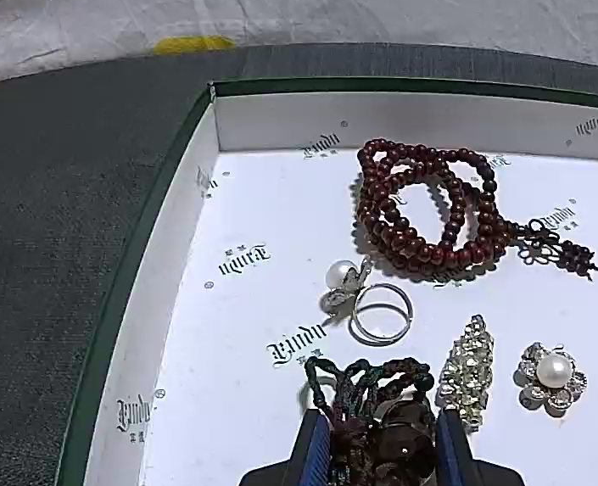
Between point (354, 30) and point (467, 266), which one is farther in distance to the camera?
point (354, 30)

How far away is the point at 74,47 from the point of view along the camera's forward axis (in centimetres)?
42.7

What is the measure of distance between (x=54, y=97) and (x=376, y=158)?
262 mm

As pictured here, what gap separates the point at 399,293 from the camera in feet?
0.550

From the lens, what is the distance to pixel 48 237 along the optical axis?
0.201 m

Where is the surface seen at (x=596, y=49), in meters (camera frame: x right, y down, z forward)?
(0.235, -0.167, 0.359)

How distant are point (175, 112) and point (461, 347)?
213mm

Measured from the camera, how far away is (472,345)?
0.149 metres

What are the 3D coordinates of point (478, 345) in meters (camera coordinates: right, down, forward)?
(0.054, 0.031, 0.149)

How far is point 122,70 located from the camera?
0.374 m

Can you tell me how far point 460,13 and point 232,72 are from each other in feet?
0.595

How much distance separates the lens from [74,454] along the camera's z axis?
0.335ft

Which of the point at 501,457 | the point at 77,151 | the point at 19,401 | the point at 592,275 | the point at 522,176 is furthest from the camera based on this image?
the point at 77,151

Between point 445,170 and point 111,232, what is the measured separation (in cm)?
13.4

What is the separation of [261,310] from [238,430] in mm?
43

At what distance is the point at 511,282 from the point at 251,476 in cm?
11.6

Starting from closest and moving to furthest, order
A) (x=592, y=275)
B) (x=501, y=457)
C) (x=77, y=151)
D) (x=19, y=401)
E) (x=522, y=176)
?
(x=501, y=457), (x=19, y=401), (x=592, y=275), (x=522, y=176), (x=77, y=151)

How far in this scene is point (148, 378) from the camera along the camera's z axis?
14.3 cm

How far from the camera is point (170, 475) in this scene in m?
0.126

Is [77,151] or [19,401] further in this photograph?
[77,151]

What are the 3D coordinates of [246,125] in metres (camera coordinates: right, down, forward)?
(-0.024, -0.052, 0.228)

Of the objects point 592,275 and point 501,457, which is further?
point 592,275

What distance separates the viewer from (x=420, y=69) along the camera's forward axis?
1.098 ft
